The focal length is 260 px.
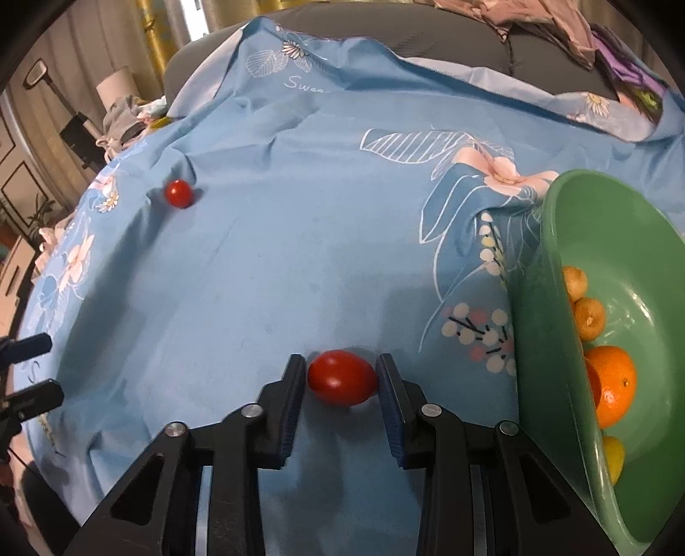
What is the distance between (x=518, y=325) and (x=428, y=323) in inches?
1.98

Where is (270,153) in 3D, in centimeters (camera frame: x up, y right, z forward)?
(13.0, -6.5, 21.4)

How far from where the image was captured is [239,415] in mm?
71

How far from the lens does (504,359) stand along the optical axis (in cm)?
8.9

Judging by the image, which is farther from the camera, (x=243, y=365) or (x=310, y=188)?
(x=310, y=188)

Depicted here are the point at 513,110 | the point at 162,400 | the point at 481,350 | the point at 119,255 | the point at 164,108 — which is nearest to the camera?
the point at 481,350

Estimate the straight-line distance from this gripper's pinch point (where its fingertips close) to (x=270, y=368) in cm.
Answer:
3.9

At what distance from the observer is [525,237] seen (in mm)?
151

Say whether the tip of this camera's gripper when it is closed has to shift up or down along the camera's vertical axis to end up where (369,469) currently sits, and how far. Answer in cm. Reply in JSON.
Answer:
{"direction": "down", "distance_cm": 4.1}

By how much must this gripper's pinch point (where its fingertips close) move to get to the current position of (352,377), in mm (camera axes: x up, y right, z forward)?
(2, 4, -24)

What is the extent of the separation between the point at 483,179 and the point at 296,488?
0.699 feet

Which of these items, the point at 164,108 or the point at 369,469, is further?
the point at 164,108

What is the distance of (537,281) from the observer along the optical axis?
0.257ft

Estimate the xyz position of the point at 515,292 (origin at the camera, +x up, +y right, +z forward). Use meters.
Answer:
(0.001, 0.082, 0.105)

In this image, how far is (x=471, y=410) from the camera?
3.46 inches

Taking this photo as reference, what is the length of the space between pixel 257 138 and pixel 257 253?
0.417 ft

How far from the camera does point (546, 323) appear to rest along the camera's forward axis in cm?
6.7

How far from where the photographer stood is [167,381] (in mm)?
132

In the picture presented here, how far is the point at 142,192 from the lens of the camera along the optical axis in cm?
20.1

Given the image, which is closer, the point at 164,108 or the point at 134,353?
the point at 134,353

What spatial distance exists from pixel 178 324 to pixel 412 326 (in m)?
0.149

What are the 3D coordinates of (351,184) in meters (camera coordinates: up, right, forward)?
(0.087, 0.008, 0.198)

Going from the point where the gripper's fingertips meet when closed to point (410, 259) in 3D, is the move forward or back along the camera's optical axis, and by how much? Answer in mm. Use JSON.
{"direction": "forward", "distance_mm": 31}

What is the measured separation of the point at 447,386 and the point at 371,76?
473 mm

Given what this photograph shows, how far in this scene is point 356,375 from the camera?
0.347 feet

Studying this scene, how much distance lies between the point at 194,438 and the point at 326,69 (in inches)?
20.35

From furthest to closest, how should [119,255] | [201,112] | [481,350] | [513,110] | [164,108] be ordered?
[164,108] > [201,112] > [513,110] > [119,255] > [481,350]
